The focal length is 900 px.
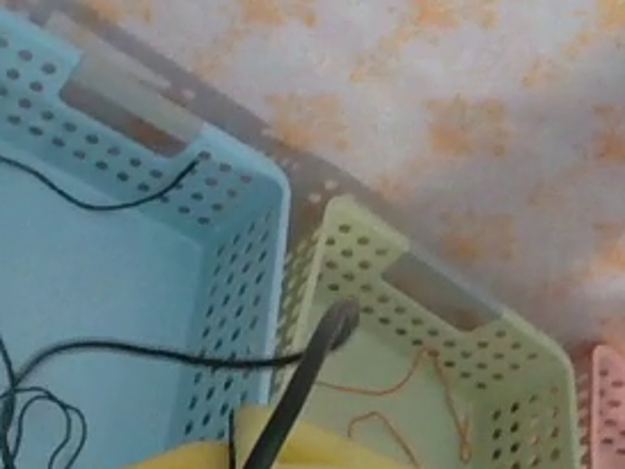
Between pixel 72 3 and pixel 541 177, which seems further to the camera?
pixel 541 177

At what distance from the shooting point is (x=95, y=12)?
508mm

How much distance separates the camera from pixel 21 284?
482mm

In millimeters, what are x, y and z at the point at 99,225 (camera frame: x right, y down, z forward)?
(-128, -6, 535)

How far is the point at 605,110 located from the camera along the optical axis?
1.702 feet

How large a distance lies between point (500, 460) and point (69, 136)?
1.147 ft

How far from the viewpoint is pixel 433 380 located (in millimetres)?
650

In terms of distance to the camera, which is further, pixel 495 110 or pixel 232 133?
pixel 232 133

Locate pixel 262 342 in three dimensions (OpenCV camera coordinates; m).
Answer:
(-0.027, 0.054, 0.468)

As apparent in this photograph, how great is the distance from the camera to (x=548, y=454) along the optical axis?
0.595 metres

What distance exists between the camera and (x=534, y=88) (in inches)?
20.21

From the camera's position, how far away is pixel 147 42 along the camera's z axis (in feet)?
1.708

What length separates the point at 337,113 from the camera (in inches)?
21.40

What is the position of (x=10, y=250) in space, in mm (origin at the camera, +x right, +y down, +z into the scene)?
(-167, 9, 488)

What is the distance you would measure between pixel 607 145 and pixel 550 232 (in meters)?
0.079

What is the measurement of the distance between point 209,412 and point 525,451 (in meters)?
0.230

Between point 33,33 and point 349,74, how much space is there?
180 millimetres

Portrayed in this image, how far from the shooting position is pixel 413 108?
1.750ft

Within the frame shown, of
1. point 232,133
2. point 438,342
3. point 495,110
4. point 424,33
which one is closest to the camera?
point 424,33

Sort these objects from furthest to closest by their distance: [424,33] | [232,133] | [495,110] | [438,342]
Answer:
[438,342], [232,133], [495,110], [424,33]

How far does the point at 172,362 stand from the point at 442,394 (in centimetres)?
21.7

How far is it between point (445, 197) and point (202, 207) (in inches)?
6.09
